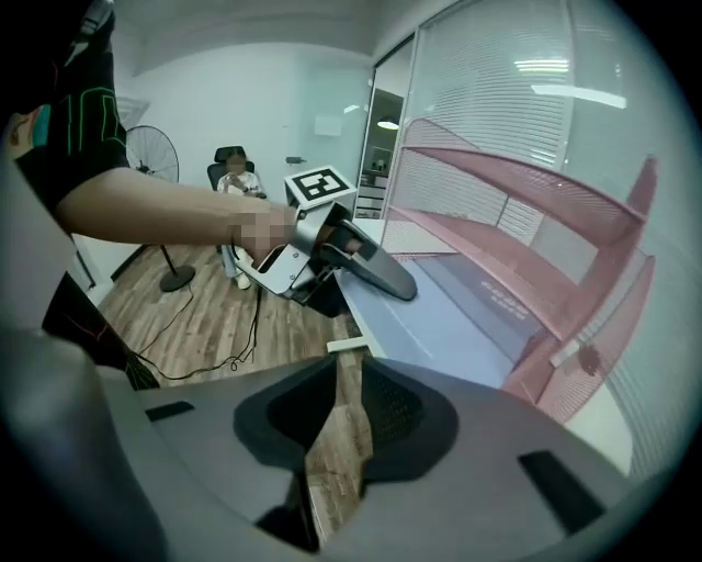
[request] What's the z-distance of the spot at (347, 335) from the camera?
[reply] roughly 113 cm
[request] Is the spot at (269, 159) at less than 340 cm from the camera? Return a boolean.
[reply] true
[request] the depth at the spot at (224, 343)?
[reply] roughly 92 cm
[request] How far back from the lens is the spot at (257, 172)?
[reply] roughly 153 cm
